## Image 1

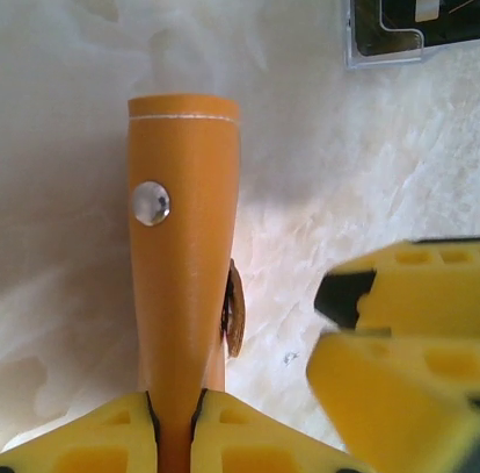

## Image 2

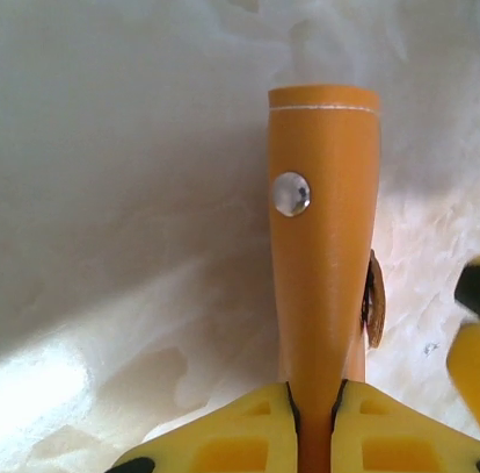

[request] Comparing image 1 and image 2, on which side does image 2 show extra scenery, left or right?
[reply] Left.
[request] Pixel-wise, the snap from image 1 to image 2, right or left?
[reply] Right.
